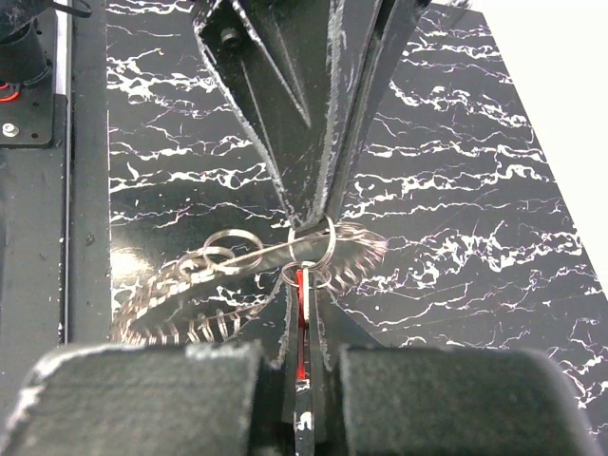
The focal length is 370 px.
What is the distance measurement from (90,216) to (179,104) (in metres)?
0.175

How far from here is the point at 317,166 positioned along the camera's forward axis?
0.122m

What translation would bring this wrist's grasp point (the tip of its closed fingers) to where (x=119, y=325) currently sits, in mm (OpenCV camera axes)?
(-181, 71, 210)

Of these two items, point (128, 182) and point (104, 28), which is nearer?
point (128, 182)

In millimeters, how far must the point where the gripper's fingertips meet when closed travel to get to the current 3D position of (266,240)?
291

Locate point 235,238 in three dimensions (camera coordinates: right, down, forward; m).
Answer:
(-0.083, 0.008, 0.425)

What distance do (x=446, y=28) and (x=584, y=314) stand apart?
558 mm

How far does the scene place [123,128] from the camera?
431mm

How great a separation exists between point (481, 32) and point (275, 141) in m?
0.792

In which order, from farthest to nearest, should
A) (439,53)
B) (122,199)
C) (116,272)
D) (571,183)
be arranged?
(439,53) > (571,183) > (122,199) > (116,272)

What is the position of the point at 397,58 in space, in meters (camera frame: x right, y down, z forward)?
(0.030, -0.057, 0.122)

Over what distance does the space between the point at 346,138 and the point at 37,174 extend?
391mm

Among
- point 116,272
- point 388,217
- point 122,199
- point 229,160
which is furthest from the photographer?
point 388,217

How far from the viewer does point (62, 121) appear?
0.408m

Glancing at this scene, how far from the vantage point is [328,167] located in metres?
0.121

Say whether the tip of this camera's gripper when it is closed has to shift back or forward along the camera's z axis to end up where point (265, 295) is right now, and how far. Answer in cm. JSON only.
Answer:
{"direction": "forward", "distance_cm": 26.4}

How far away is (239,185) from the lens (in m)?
0.451

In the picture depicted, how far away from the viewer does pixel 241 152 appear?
1.535 ft

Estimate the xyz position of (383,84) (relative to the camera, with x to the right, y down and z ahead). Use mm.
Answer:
(25, -49, 123)

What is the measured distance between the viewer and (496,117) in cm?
65.7

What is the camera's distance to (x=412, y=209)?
0.522 meters

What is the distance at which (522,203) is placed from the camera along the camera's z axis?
0.599 m

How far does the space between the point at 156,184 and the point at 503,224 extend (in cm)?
49.7

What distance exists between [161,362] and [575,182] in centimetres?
75.7

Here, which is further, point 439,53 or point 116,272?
point 439,53

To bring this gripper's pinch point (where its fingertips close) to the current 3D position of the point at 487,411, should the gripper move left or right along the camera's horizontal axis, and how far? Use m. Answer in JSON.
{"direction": "right", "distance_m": 0.017}

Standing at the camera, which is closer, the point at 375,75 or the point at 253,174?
the point at 375,75
